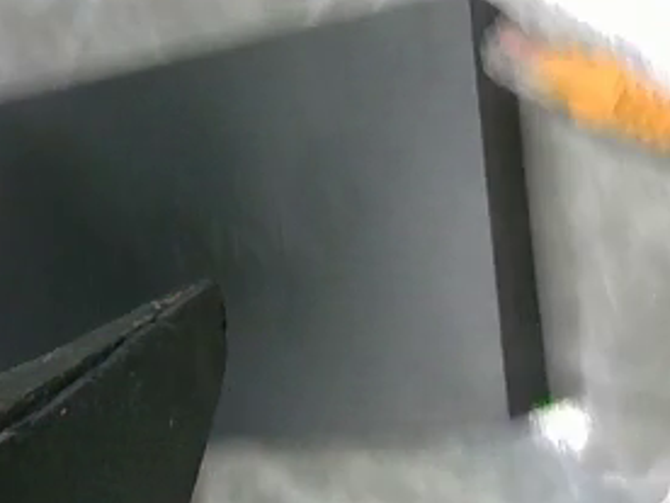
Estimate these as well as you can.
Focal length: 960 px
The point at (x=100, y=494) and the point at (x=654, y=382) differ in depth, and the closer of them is the point at (x=100, y=494).
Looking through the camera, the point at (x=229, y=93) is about 0.24 m away.
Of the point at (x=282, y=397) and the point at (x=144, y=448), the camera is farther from the point at (x=282, y=397).
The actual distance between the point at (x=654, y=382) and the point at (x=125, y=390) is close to 0.13 m.
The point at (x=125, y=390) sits 0.12 m from the camera.
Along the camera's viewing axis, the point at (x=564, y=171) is 0.22 m out.
